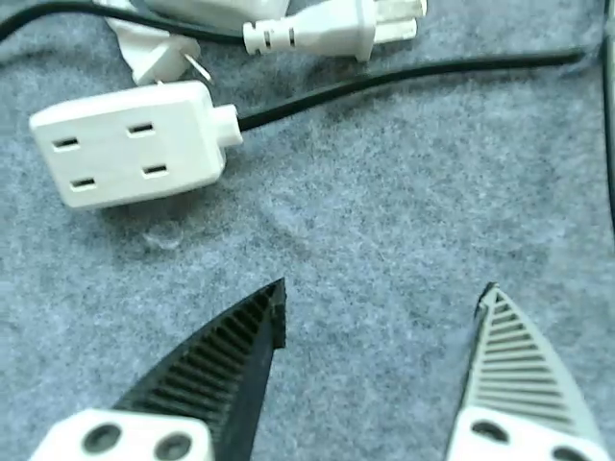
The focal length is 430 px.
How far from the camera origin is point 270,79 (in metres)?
0.20

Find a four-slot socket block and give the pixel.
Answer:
(130, 155)

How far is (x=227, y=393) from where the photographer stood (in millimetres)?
88

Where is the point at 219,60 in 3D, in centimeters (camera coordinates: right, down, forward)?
(-4.1, -8.0, 20.4)

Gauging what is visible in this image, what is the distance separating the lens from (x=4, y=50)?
214 millimetres

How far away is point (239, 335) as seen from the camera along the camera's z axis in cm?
10.7

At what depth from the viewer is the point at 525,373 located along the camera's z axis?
9.2 cm

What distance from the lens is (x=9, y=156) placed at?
208mm

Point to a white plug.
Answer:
(331,29)

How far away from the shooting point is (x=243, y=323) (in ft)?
0.37

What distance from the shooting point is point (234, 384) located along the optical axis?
0.295 ft
